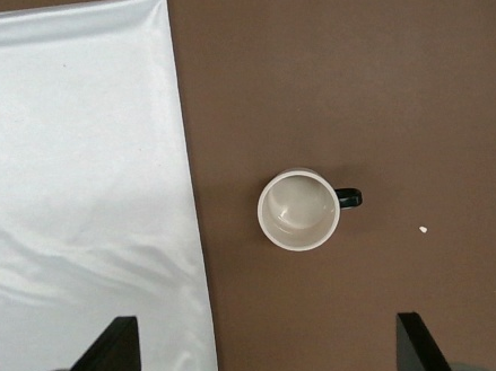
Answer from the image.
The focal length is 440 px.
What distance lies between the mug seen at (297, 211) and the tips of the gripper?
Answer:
~16.8 inches
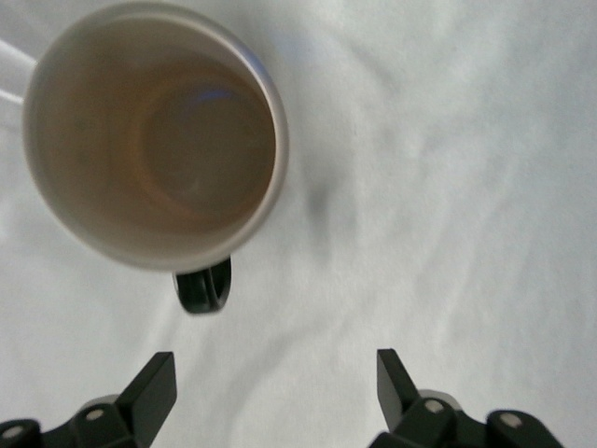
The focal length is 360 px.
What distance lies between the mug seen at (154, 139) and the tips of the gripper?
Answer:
~5.4 inches
